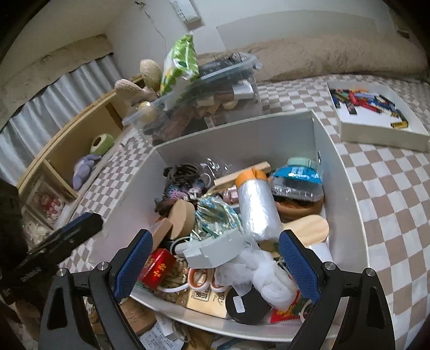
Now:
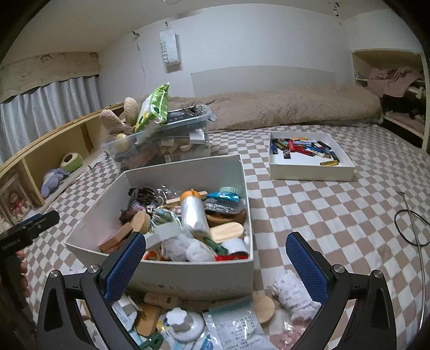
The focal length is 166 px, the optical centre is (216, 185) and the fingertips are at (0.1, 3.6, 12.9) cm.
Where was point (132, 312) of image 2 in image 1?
[177, 338]
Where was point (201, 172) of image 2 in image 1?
[257, 136]
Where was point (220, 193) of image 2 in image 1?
[293, 171]
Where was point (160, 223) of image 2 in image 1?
[210, 218]
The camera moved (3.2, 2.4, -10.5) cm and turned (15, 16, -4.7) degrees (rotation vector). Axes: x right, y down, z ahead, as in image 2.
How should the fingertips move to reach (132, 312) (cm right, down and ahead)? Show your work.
Match in image 1: (177, 338)
Lens distortion: too large to triangulate
Depth ≈ 17.0 cm
Right of the camera ≈ -12.7 cm
Down from the camera ≈ 19.1 cm
From the fingertips = (right, down, depth) − fingertips = (-12.7, 19.1, 17.0) − (0.1, 3.6, 12.9) = (-12.8, 15.5, 4.1) cm
Between the fingers? no
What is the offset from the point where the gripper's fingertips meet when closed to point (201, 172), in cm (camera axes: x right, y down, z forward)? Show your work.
Match in image 1: (257, 136)
Lens distortion: too large to triangulate
Depth ≈ 37.8 cm
Right of the camera = (x − centre x) × depth ÷ focal length = (201 − 216) × 37.8 ÷ 166 = -3.4 cm
Down from the camera = (y − centre y) × depth ÷ focal length = (172 − 185) × 37.8 ÷ 166 = -3.0 cm
From the fingertips = (right, down, depth) − fingertips = (-3.4, -3.0, 37.8) − (0.1, 3.6, 12.9) = (-3.5, -6.6, 24.9) cm
Between the fingers? no
